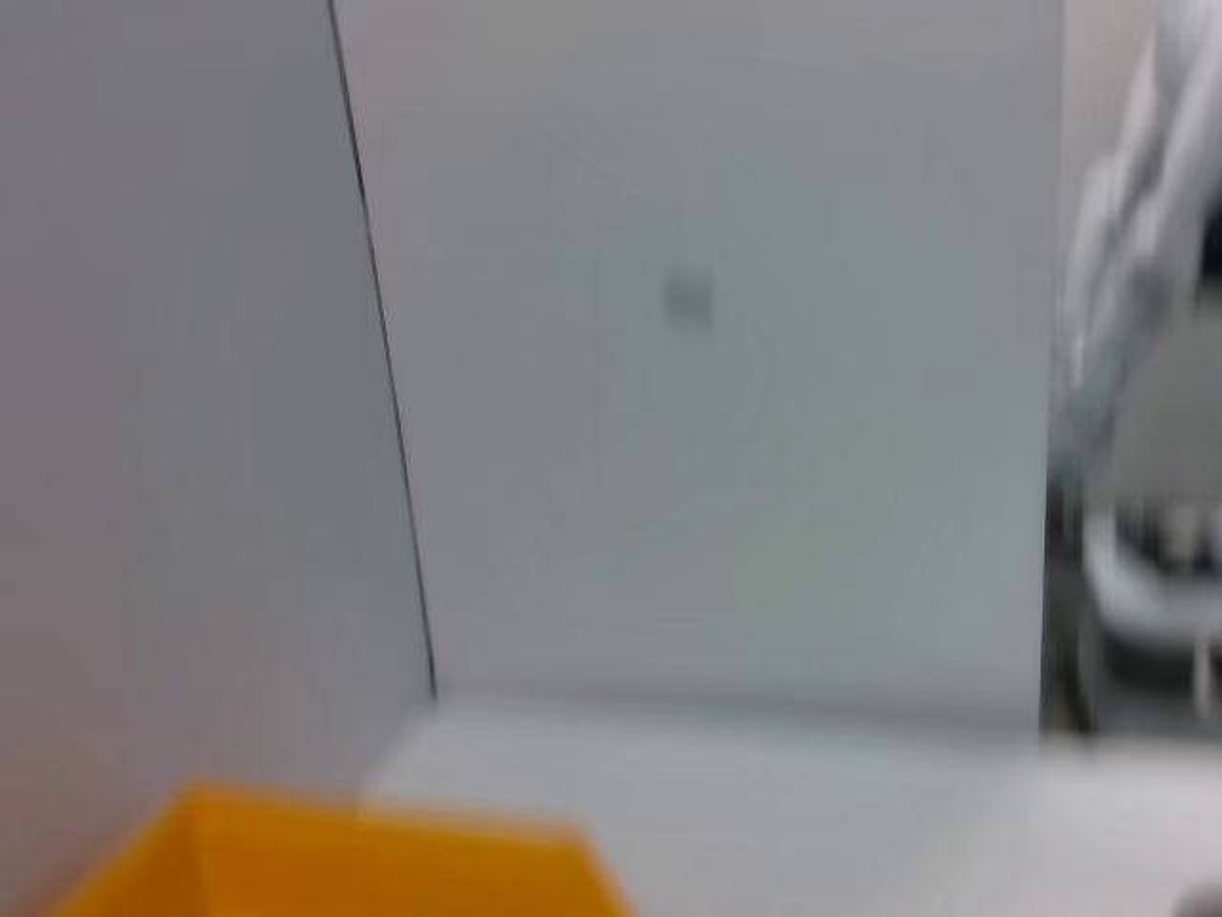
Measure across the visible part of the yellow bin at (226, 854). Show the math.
Real size ≈ 19.4 cm
Opposite edges: (123, 853), (589, 853)
Size in the image = 589 − 123 = 466 px
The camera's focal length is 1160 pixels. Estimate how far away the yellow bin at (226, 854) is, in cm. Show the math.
Distance from the camera = focal length × real size / size in the image = 1160 × 19.4 / 466 = 48.3 cm
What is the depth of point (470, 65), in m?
0.670
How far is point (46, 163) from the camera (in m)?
0.466
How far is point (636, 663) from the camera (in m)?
0.763
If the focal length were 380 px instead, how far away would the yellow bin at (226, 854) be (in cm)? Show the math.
Distance from the camera = focal length × real size / size in the image = 380 × 19.4 / 466 = 15.8 cm
